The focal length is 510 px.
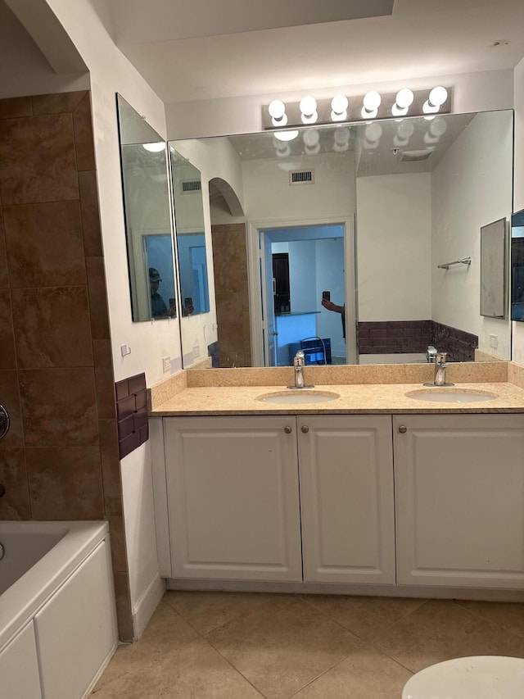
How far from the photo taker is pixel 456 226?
8.36ft

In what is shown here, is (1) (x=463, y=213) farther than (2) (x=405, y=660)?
Yes

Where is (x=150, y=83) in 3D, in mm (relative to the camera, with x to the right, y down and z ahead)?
(-514, -1225, 2367)

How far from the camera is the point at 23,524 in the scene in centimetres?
199

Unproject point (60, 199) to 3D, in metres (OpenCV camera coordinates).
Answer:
(-0.73, -0.54, 1.86)

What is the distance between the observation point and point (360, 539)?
2172mm

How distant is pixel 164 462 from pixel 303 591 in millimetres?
848

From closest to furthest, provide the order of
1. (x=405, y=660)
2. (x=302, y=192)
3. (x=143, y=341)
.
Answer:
(x=405, y=660) < (x=143, y=341) < (x=302, y=192)

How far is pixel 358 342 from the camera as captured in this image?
2.67m

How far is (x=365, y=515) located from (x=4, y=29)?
7.54ft

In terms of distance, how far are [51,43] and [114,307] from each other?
885mm

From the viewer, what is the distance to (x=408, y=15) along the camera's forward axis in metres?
1.88

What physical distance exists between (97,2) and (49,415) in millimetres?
1534

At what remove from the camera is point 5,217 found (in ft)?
6.21

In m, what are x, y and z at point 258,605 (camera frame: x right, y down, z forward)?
(-0.02, 1.12, 2.24)

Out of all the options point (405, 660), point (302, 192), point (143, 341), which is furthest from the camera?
point (302, 192)

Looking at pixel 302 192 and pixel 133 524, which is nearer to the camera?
pixel 133 524

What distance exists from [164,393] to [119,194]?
90 centimetres

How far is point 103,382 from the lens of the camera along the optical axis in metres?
1.91

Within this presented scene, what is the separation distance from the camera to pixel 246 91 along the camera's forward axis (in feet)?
8.27

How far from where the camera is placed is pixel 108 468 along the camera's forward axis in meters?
1.95

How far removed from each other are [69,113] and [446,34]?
1483mm
